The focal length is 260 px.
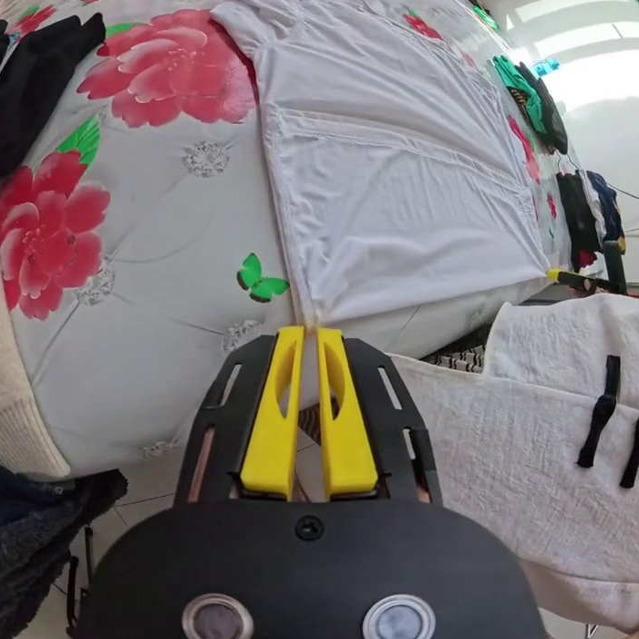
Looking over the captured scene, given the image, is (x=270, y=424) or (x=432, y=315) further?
(x=432, y=315)

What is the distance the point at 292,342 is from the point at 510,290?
382 millimetres

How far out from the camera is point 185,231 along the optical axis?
147 millimetres

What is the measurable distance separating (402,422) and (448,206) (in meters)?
0.270

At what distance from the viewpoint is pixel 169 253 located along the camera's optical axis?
143 millimetres

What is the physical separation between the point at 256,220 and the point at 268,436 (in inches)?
5.67

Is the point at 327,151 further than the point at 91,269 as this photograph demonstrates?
Yes

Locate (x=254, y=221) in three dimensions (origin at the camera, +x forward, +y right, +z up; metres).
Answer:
(0.166, -0.044, 0.068)

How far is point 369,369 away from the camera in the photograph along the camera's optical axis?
9.6 cm

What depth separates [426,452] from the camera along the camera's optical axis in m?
0.067

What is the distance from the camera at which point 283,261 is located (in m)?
0.175

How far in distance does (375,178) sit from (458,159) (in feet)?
0.564

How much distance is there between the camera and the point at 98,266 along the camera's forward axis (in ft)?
0.404

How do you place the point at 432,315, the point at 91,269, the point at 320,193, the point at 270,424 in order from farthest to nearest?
1. the point at 432,315
2. the point at 320,193
3. the point at 91,269
4. the point at 270,424

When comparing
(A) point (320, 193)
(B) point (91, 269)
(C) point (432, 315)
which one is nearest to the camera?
(B) point (91, 269)

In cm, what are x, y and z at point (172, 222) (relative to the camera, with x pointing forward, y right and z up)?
(14.3, -9.4, 6.3)

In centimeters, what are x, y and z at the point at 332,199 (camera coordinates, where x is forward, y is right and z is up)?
(19.1, 1.0, 9.5)

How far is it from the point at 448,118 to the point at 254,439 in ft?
1.397

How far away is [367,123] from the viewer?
206 millimetres

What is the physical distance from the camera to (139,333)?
13.6cm

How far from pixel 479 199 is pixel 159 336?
394 mm

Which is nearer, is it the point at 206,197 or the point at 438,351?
the point at 206,197

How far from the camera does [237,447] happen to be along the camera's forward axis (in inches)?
2.58
